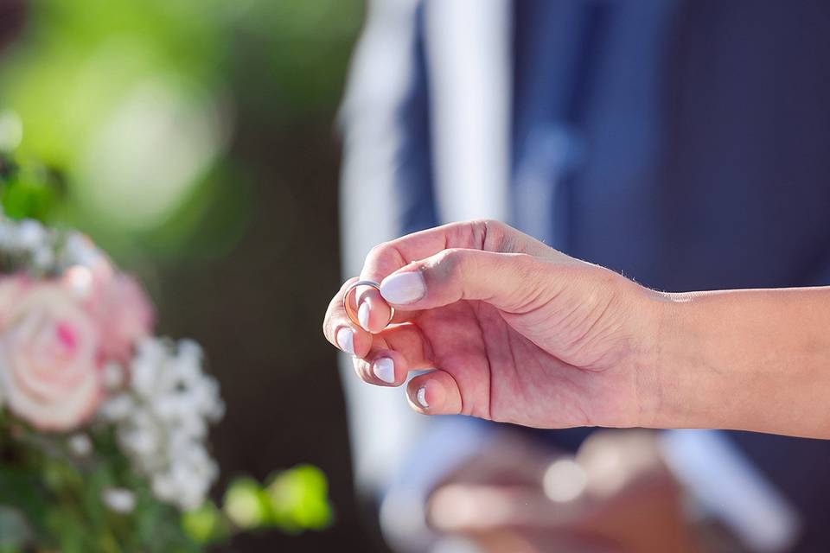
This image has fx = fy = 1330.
What's the wedding ring at (x=353, y=309)'s width (cm)?
2.0 cm

